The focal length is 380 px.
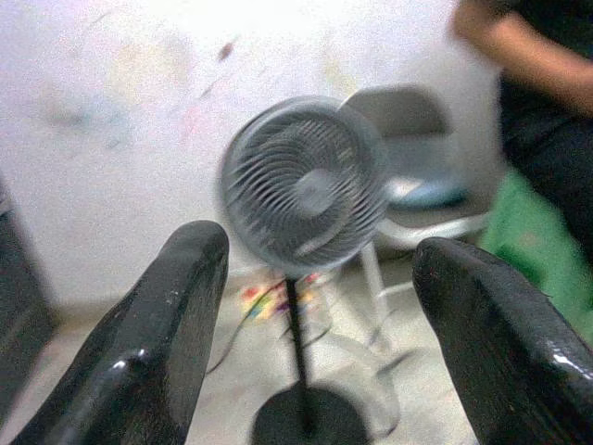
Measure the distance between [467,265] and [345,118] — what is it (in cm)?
49.7

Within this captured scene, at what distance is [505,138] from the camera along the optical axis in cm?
86.4

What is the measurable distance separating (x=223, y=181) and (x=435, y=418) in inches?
31.12

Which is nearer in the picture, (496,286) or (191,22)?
(496,286)

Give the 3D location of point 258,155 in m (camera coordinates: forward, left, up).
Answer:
(0.509, 0.055, 0.092)

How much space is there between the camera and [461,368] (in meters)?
0.08

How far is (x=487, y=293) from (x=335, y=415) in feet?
3.12

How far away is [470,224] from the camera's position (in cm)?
103.1

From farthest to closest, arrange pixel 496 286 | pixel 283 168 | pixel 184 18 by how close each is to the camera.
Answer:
pixel 184 18
pixel 283 168
pixel 496 286

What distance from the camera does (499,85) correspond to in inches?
34.98

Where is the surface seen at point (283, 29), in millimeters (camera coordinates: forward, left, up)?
(1105, 45, 575)

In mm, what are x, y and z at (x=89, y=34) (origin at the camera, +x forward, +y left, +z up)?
(996, 561, 504)

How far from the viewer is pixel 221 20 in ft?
3.47

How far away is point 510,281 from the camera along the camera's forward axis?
0.07 meters

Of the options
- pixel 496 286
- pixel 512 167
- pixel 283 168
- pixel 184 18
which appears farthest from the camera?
pixel 184 18

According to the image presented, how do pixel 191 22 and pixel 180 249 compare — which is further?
pixel 191 22

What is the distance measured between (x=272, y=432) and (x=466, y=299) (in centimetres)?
92.9

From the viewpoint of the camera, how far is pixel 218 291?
0.314 feet

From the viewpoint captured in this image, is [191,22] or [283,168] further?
[191,22]

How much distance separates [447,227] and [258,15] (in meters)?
0.80

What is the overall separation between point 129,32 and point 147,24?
0.06 metres

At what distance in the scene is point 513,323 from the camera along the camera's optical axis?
64 mm

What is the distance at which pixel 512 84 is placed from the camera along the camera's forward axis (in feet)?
2.76
